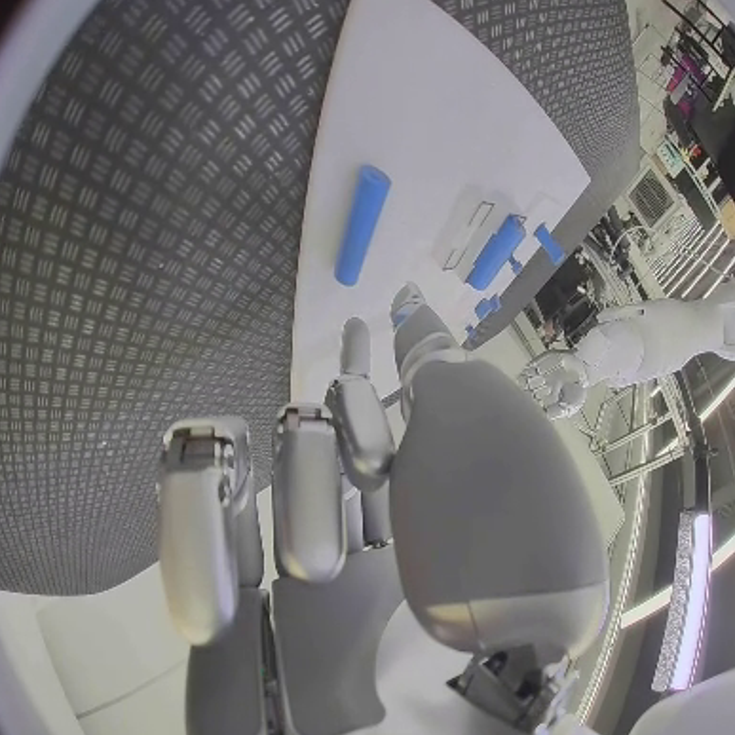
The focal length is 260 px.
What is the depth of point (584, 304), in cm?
143.0
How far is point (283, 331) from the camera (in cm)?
15.4
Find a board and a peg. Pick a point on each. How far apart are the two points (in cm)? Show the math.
Board: pixel (413, 111), depth ~ 8.7 cm
Peg: pixel (359, 223), depth ~ 10.5 cm
Gap across the image ~ 4.5 cm
Depth gap = 10.5 - 8.7 = 1.8 cm
Distance = sqrt(gap across the image**2 + depth gap**2) = sqrt(4.5**2 + 1.8**2) = 4.8 cm
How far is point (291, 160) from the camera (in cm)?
7.8
